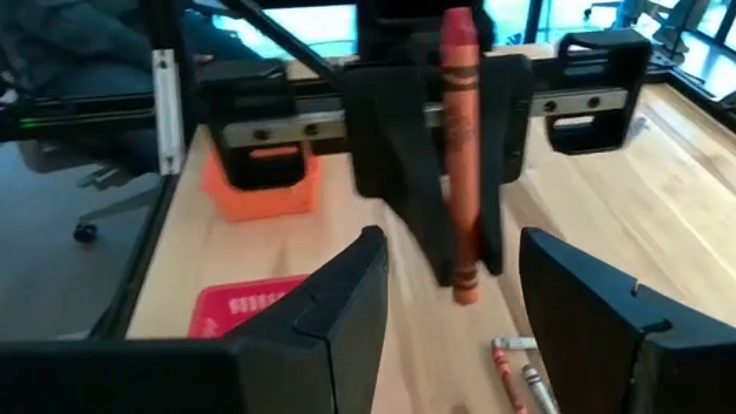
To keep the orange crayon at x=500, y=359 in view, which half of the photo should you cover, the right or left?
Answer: left
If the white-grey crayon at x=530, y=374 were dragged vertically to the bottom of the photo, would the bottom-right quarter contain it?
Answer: yes
